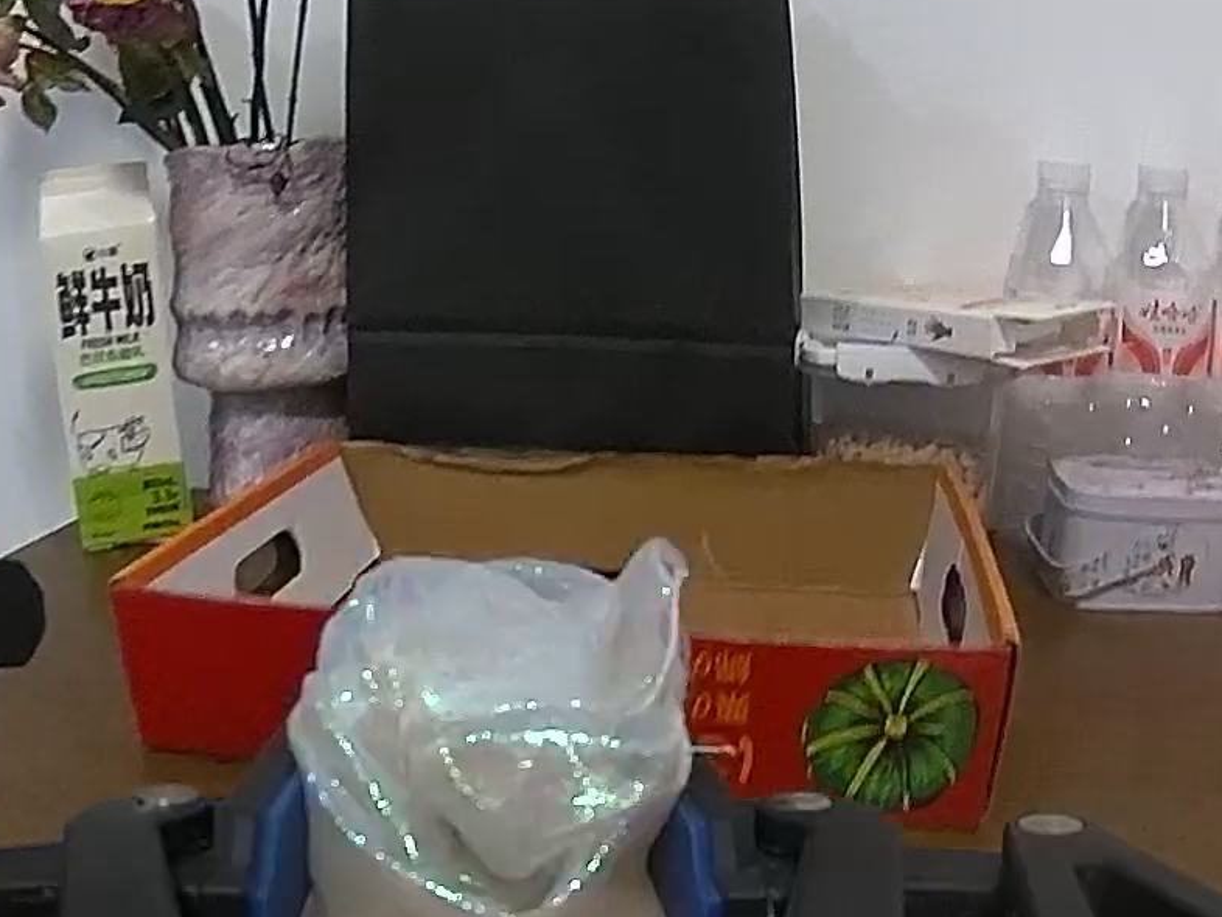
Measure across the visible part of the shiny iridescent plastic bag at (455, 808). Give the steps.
True size: about 3.7 cm
Opposite edges: (308, 817), (677, 795)
Apparent size = sqrt((677 - 308)^2 + (817 - 795)^2) = 370 px
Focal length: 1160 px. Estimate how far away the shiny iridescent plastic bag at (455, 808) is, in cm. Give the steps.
Depth = focal length * true size / apparent size = 1160 * 3.7 / 370 = 11.6 cm
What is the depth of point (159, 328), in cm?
67.1
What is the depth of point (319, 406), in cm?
69.1
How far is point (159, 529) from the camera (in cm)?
69.7
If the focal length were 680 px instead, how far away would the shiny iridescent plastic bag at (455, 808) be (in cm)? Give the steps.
Depth = focal length * true size / apparent size = 680 * 3.7 / 370 = 6.8 cm
